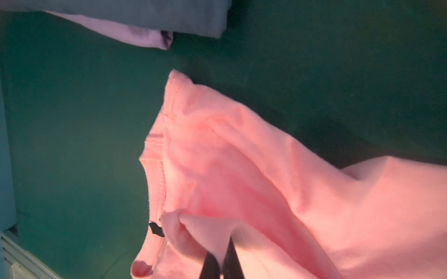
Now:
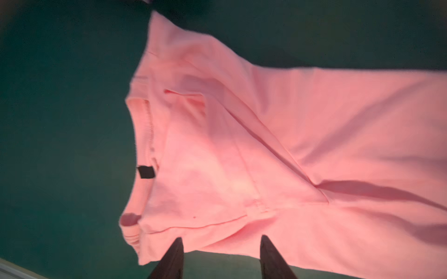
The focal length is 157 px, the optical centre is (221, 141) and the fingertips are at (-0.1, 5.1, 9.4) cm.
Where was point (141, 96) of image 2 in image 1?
[154, 157]
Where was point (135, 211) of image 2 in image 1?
[146, 260]
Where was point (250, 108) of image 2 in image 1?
[284, 196]
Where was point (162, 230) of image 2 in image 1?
out of view
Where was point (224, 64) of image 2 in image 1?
[254, 141]
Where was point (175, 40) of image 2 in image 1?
[194, 107]
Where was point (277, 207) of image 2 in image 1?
out of view
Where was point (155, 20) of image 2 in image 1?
[172, 79]
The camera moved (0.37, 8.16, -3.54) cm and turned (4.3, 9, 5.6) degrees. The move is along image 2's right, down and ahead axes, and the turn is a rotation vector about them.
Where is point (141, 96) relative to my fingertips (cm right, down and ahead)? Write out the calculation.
Match in image 1: (154, 157)
Lens distortion: small
With the camera's turn undone = (154, 157) rotated by (-4.3, -9, -5.6) degrees = (124, 179)
Shift in y = 179 - 96 = 83 px
Pixels from centre = 179 - 141 = 38 px
Depth = (focal length · move down - pixels from centre · move ahead) / shift = (157 · 8.16 - 38 · (-3.54)) / 83 = (1281.12 - (-134.52)) / 83 = 1415.64 / 83 = 17.1 cm
Right of the camera ≈ -8.8 cm
Down from the camera ≈ -4.7 cm
From the fingertips = (right, down, depth) - fingertips = (-8.8, -4.7, 17.1) - (-0.1, 5.1, 9.4) = (-8.7, -9.8, 7.7) cm
Is that point where the fingertips would close? no
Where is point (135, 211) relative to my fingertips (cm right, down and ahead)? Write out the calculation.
Match in image 1: (146, 260)
Lens distortion: small
With the camera's turn undone = (146, 260) rotated by (-4.3, -9, -5.6) degrees = (121, 302)
Shift in y = 302 - 211 = 91 px
Pixels from centre = 302 - 141 = 161 px
Depth = (focal length · move down - pixels from centre · move ahead) / shift = (157 · 8.16 - 161 · (-3.54)) / 91 = (1281.12 - (-569.94)) / 91 = 1851.06 / 91 = 20.3 cm
Right of the camera ≈ -11.3 cm
Down from the camera ≈ 8.4 cm
From the fingertips = (right, down, depth) - fingertips = (-11.3, 8.4, 20.3) - (-0.1, 5.1, 9.4) = (-11.2, 3.3, 10.9) cm
Is that point where the fingertips would close? no
